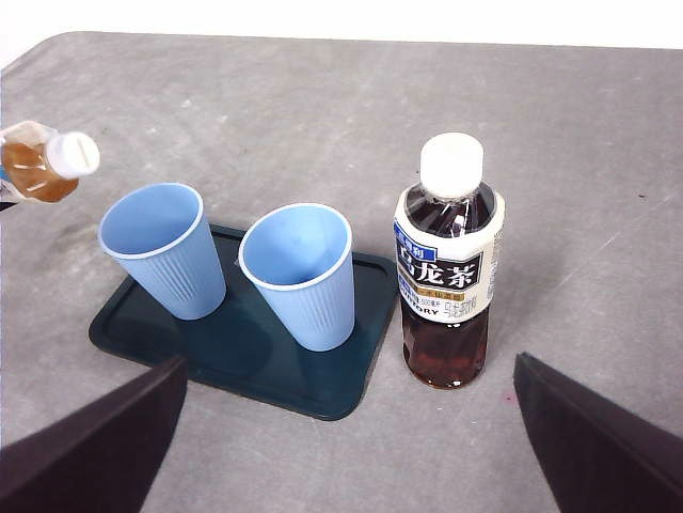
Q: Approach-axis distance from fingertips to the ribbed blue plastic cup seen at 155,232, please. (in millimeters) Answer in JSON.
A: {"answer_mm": 295}
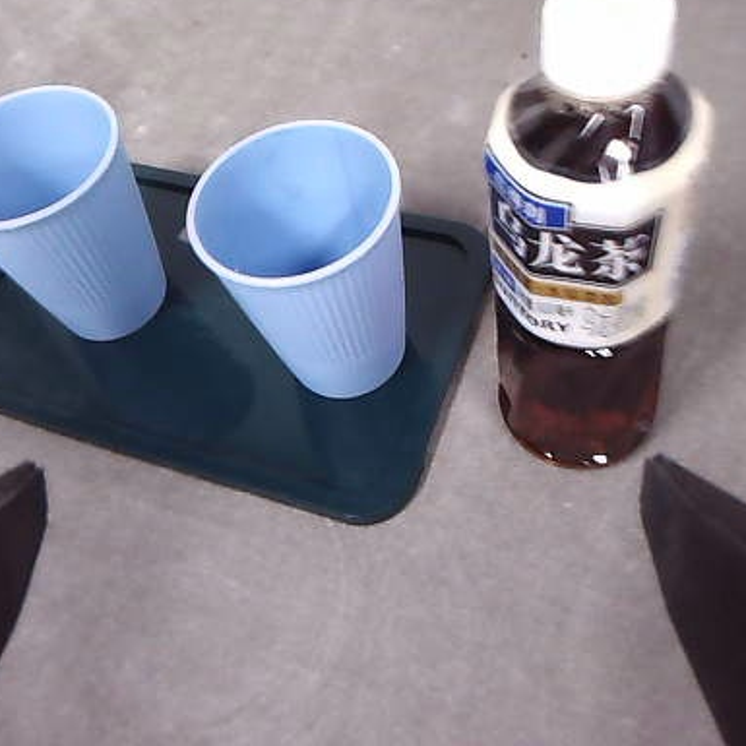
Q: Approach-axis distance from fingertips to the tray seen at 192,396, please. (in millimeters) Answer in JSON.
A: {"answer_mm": 257}
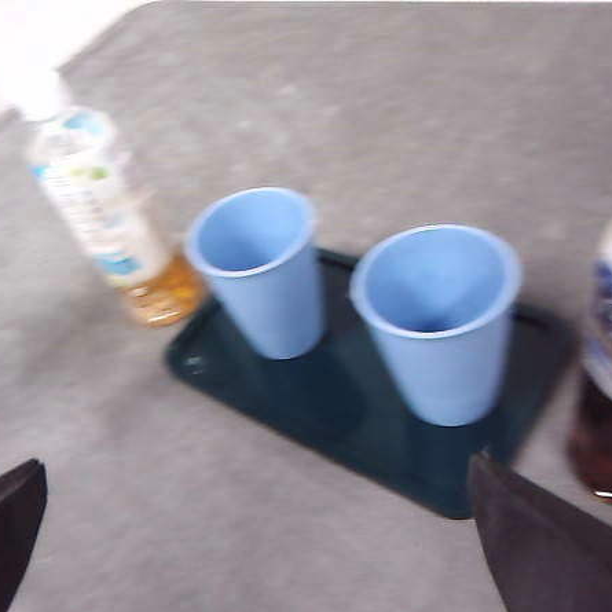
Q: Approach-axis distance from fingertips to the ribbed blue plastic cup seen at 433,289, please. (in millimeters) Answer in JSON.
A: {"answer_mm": 258}
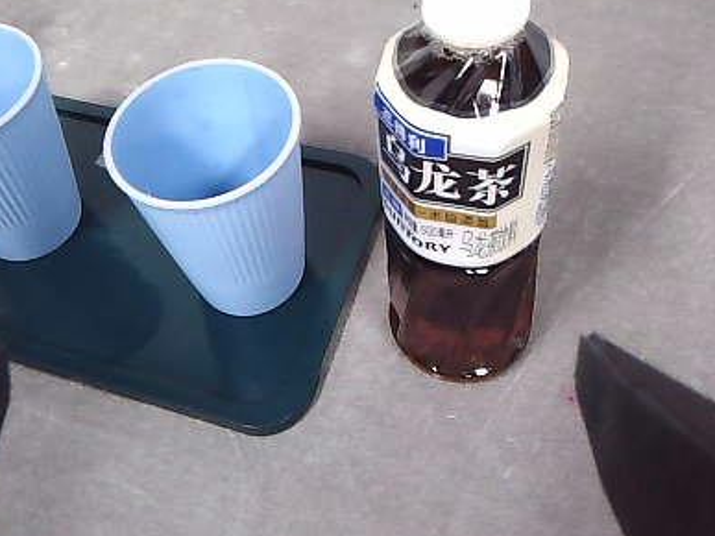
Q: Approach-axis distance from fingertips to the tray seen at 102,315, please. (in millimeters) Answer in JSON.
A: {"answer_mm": 256}
